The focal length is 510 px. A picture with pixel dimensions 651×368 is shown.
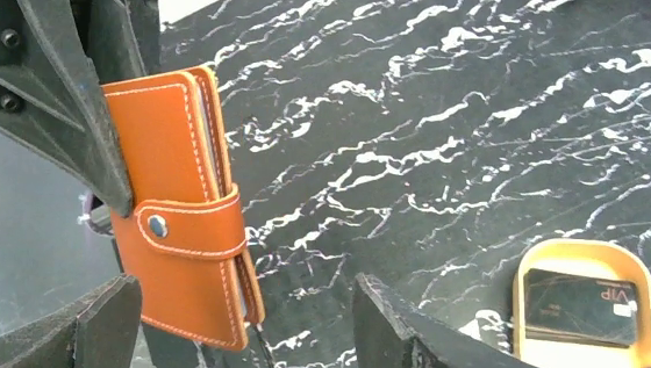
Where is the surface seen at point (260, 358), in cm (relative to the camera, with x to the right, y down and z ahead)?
(-6.6, 17.9, 50.1)

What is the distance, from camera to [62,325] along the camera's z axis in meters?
0.09

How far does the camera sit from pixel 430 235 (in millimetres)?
535

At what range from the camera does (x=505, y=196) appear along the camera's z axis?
1.780 feet

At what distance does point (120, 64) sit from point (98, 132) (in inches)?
1.33

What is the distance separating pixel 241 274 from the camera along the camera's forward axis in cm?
18.4

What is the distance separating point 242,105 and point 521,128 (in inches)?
13.02

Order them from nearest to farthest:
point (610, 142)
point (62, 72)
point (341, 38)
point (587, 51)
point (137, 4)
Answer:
point (62, 72), point (137, 4), point (610, 142), point (587, 51), point (341, 38)

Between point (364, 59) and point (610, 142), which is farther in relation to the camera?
point (364, 59)

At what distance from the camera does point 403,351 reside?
9.4cm

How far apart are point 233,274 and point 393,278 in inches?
14.25

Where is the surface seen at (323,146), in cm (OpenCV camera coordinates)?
(-0.4, -4.3, 60.6)

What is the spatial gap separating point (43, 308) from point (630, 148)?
0.67 m

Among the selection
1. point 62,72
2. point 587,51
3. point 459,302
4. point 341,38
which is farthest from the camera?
point 341,38

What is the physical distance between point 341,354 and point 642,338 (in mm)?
256

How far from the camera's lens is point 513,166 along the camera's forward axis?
1.827ft

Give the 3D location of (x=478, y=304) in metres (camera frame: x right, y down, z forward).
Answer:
(0.146, 0.117, 0.495)

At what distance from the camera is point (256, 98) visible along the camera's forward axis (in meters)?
0.66

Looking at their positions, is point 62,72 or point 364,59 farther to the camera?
point 364,59

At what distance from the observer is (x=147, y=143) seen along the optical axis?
0.18 meters

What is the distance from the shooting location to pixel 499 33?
642mm

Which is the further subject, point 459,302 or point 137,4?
point 459,302

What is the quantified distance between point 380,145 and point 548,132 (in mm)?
175
